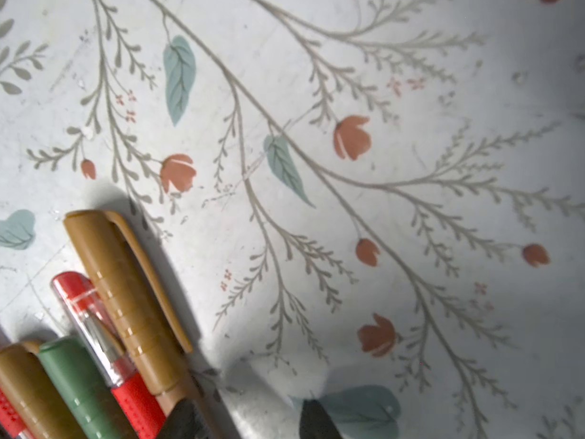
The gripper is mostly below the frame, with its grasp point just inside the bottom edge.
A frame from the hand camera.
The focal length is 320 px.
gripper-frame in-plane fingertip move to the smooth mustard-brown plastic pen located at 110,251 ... left by 0.04 meters, then up by 0.04 meters
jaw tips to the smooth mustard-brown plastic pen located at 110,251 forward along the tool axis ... 0.02 meters
